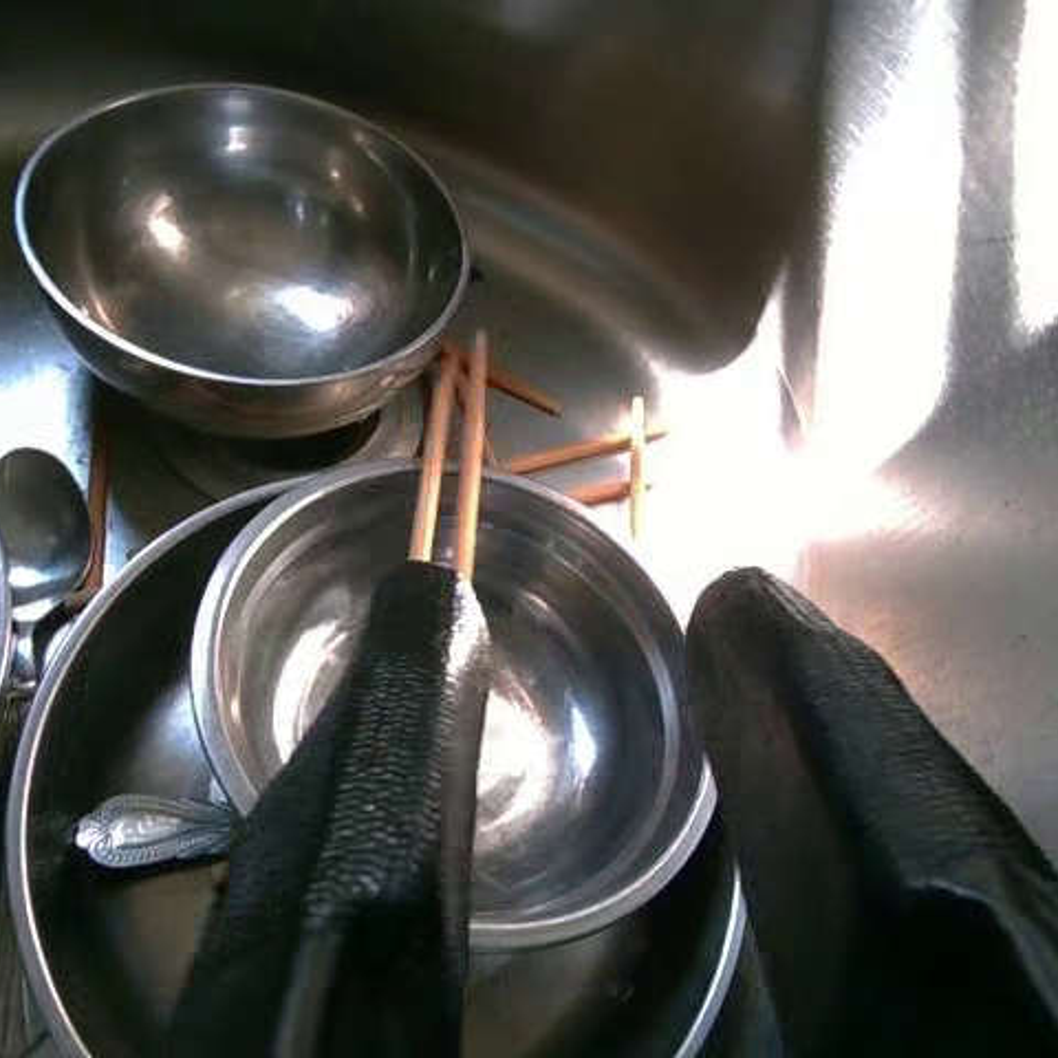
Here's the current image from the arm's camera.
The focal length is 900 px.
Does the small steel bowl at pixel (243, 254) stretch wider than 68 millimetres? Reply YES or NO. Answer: YES
